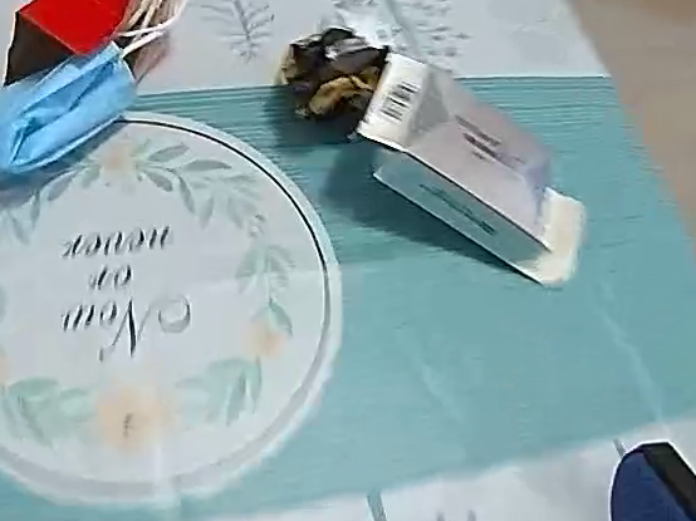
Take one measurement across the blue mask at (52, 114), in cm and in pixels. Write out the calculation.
True size ≈ 4.3 cm
Edge pixels: (32, 75), (71, 152)
Size in pixels = √((71 − 32)² + (152 − 75)²) = 86 px
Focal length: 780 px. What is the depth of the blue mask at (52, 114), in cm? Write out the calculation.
Distance from the camera = focal length × true size / size in pixels = 780 × 4.3 / 86 = 39.0 cm
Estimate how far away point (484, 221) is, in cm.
37.4
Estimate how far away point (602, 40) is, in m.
1.545
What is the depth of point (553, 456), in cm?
34.0
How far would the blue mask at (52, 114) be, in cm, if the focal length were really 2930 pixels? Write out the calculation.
Distance from the camera = focal length × true size / size in pixels = 2930 × 4.3 / 86 = 146.5 cm
